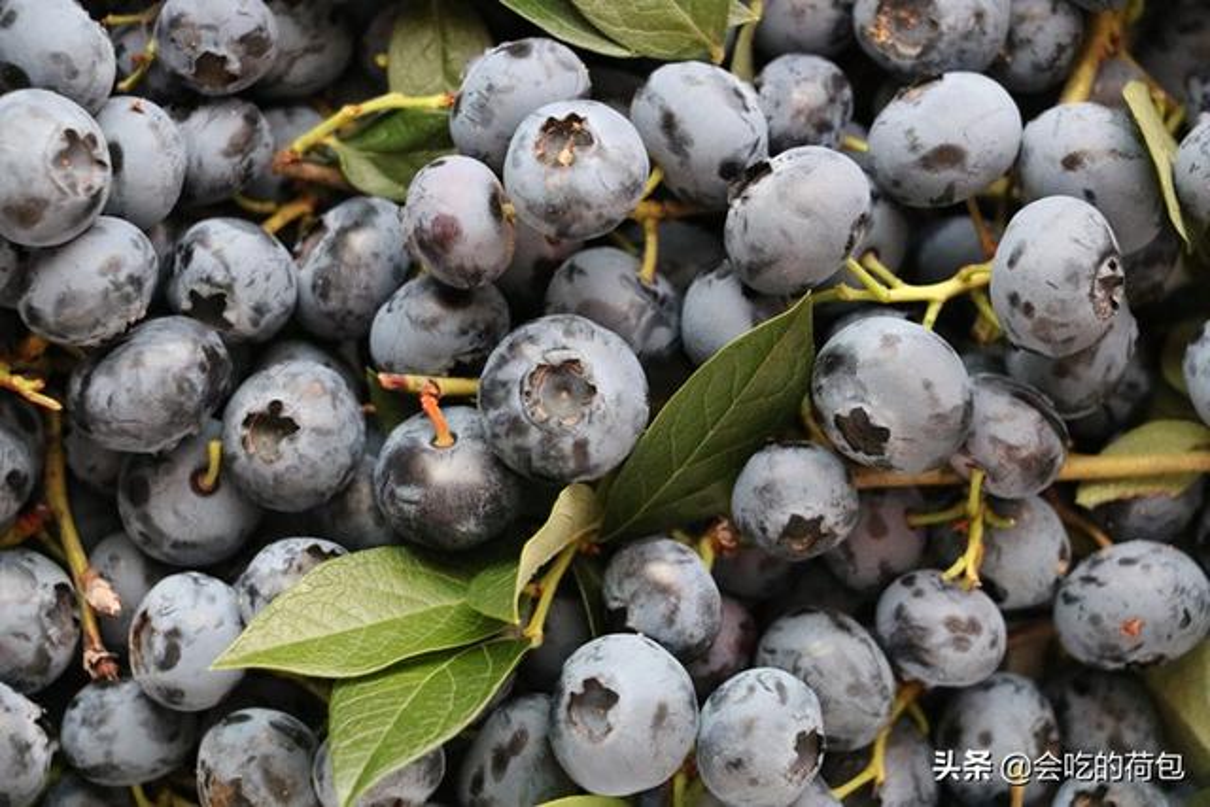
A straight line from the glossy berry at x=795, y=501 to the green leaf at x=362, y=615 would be 5 cm long.
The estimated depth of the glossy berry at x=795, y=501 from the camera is 25 cm.
